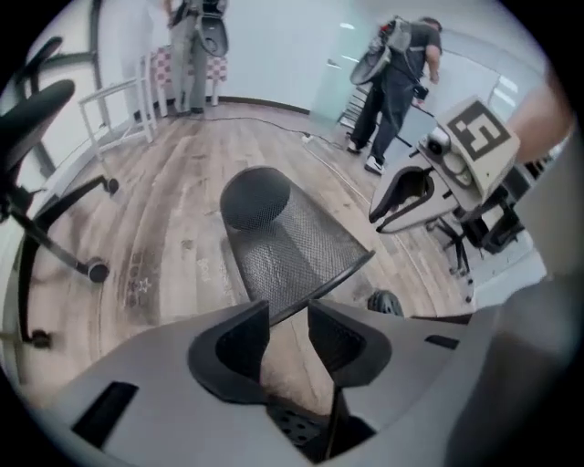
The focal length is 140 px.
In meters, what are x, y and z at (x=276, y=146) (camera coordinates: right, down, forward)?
(-0.076, -0.574, 0.816)

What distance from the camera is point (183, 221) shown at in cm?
35.3

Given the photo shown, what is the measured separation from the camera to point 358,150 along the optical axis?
1290 millimetres

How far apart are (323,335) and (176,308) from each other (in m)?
0.32

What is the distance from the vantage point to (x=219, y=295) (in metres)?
0.28

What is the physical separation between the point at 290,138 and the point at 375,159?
794mm

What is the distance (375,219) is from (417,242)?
0.84 meters

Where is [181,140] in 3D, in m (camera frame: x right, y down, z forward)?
(-0.660, -0.579, 0.623)

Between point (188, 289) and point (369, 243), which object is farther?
point (369, 243)

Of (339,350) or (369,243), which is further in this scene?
(369,243)

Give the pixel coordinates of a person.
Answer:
(401, 83)

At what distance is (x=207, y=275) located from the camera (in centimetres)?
29.5

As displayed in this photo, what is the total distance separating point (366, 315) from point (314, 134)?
1651 mm

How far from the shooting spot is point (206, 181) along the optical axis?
468mm

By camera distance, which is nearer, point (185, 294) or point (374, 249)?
point (185, 294)

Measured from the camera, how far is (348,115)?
2450mm

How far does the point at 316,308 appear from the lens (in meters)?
0.09

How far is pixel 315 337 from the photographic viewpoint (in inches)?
3.62
